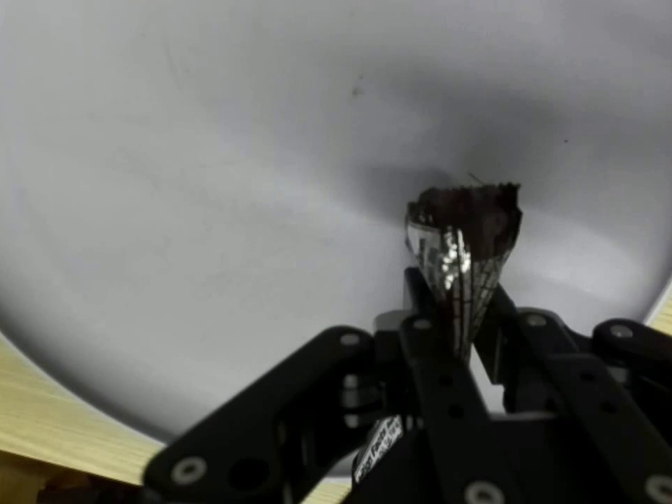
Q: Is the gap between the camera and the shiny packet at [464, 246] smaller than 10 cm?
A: no
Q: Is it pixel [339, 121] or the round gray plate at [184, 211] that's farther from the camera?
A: round gray plate at [184, 211]
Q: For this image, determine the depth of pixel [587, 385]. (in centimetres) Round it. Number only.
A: 9
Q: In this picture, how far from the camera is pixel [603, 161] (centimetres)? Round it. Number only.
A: 16
